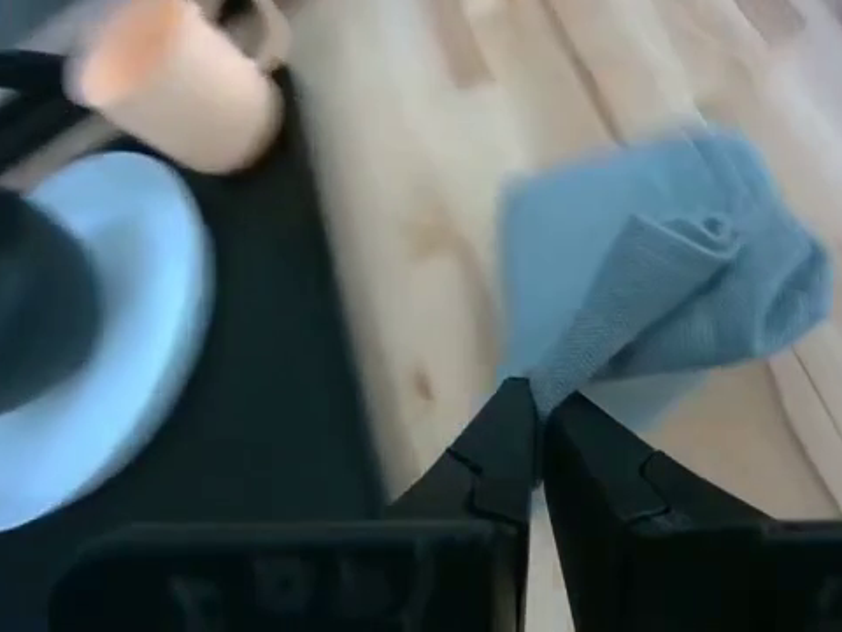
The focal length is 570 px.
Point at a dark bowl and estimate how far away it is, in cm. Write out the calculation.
Pixel: (18, 301)
Edge pixels: (18, 195), (18, 406)
Apparent span = 406 − 195 = 211 px
Physical span ≈ 12.4 cm
Distance = focal length × physical span / apparent span = 570 × 12.4 / 211 = 33.5 cm
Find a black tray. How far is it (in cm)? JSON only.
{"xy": [256, 457], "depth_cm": 30.7}
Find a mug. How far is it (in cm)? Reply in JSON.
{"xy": [158, 72], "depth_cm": 31.4}
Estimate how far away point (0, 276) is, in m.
0.319
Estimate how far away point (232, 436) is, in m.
0.318
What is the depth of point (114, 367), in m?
0.360
